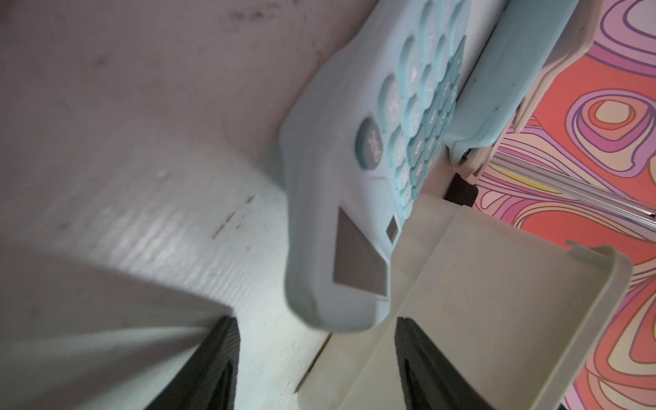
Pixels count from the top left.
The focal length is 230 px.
**how far to the cream-white storage box near x=478, y=302 from the fingertips
Give it in centimetres.**
14.1

